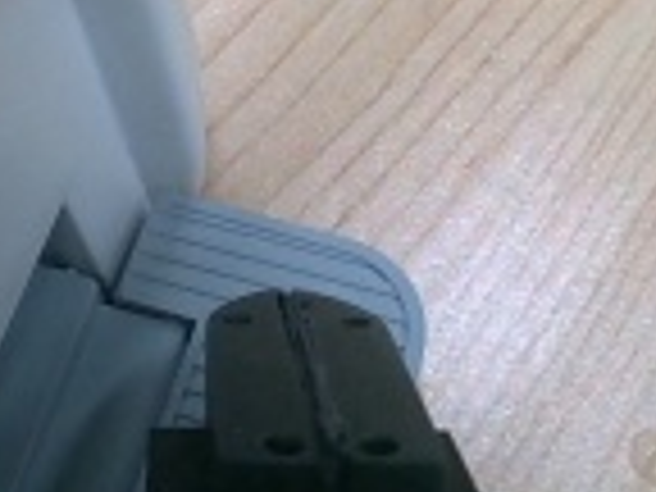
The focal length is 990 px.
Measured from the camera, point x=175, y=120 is 0.12 metres away.
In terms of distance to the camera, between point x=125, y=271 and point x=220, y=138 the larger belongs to point x=220, y=138.
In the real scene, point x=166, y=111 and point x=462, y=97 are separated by 0.05 metres, point to point.
